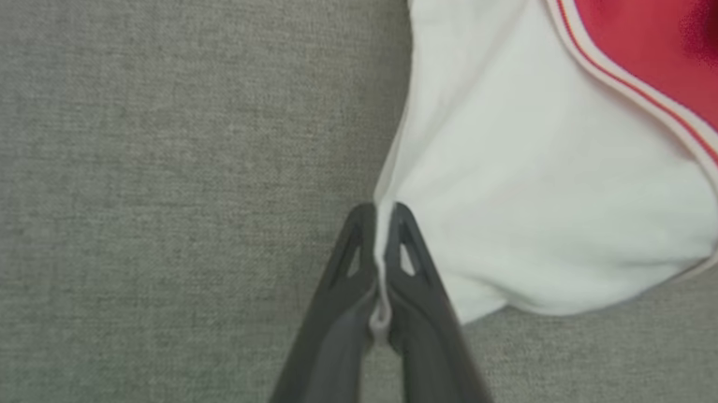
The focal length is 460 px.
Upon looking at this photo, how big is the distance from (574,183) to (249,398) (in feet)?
0.341

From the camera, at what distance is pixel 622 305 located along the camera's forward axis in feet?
0.488

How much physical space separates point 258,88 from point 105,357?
82 millimetres

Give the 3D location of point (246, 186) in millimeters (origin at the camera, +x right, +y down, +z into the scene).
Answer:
(-32, -4, 128)

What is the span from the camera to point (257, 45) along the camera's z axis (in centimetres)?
13.8

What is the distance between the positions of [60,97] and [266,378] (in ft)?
0.305

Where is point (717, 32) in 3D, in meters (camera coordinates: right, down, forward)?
(0.136, -0.064, 0.167)

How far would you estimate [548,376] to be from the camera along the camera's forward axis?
138mm

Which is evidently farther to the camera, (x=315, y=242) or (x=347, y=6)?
(x=347, y=6)

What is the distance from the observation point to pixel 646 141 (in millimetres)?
134

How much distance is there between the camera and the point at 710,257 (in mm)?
133

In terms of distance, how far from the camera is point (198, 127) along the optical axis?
128 millimetres

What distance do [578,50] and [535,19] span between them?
0.059 feet

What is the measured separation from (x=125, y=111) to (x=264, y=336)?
2.83 inches

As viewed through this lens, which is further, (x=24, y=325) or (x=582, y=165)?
(x=582, y=165)

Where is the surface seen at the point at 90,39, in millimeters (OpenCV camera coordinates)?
(-76, -46, 127)

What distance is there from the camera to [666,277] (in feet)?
0.451

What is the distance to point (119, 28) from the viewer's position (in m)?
0.130

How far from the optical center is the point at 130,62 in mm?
128

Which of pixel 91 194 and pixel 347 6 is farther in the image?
pixel 347 6

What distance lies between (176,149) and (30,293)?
0.050 meters
